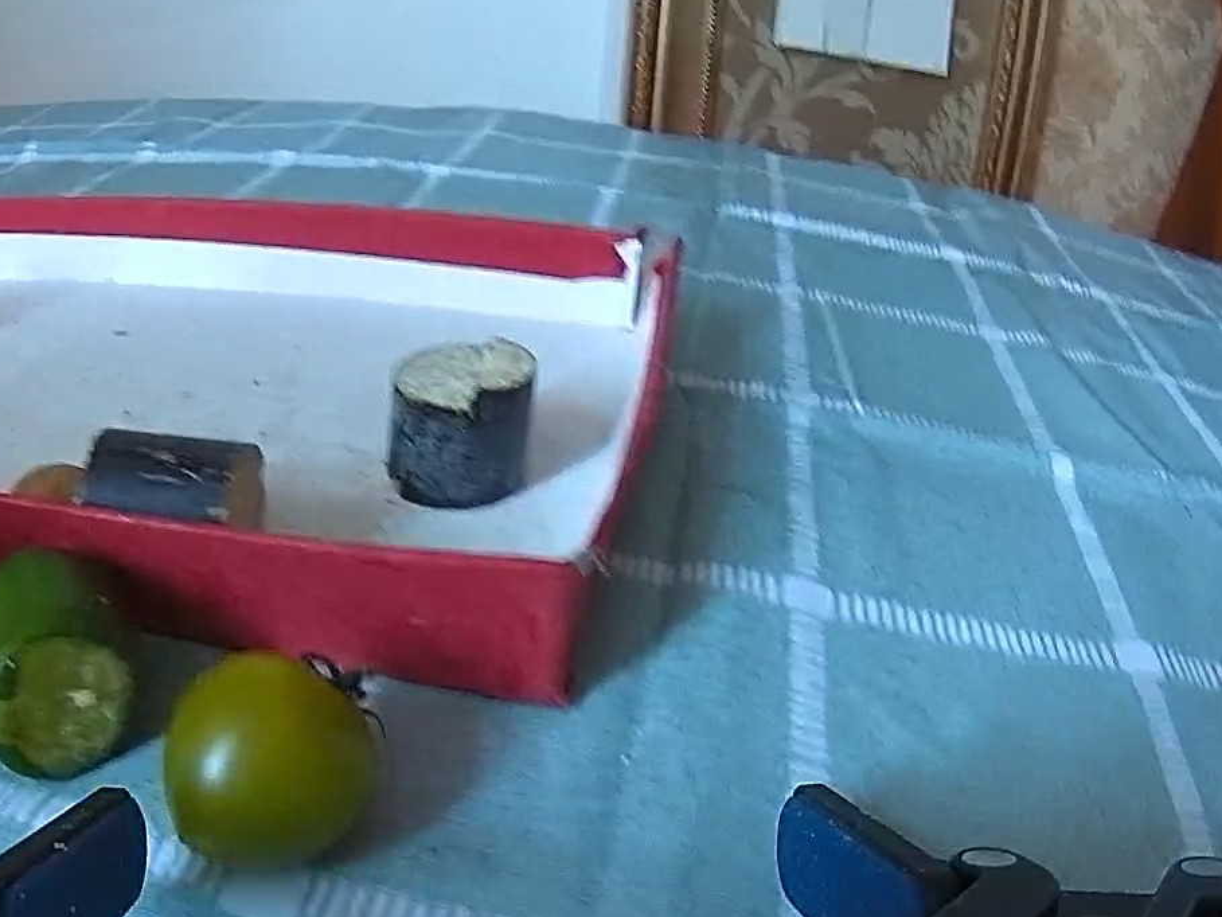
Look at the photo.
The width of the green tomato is 1.3 inches.
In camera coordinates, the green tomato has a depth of 5.8 inches.
